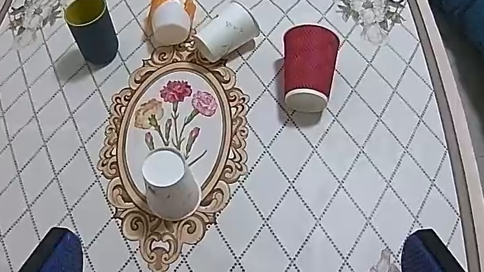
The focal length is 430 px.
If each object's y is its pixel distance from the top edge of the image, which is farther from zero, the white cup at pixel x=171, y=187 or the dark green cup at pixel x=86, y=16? the white cup
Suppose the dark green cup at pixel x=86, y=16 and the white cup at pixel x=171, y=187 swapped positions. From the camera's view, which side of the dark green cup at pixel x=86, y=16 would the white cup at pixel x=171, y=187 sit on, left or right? left
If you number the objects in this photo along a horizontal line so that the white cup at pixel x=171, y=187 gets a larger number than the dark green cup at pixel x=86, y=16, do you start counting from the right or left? left
